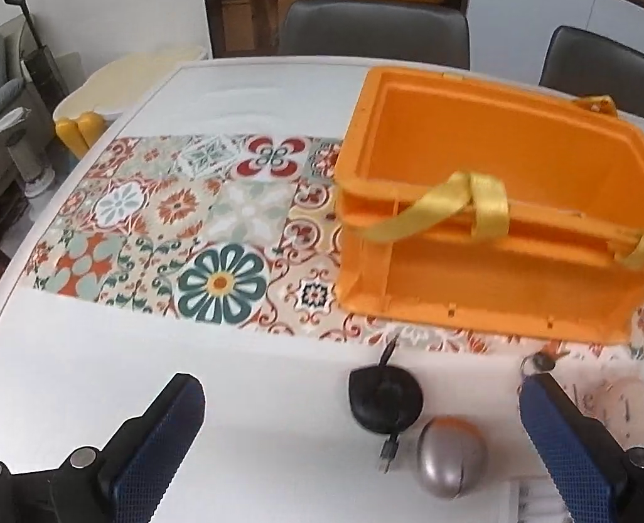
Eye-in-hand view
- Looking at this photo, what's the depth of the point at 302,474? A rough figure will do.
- 253 millimetres
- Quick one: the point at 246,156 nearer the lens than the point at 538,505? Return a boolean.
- false
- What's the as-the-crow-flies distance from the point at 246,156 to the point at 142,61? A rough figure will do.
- 1361 millimetres
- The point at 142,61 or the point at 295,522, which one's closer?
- the point at 295,522
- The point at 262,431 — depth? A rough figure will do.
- 275 millimetres
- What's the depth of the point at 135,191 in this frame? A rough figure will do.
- 459 millimetres
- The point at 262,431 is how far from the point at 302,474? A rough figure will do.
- 45 millimetres
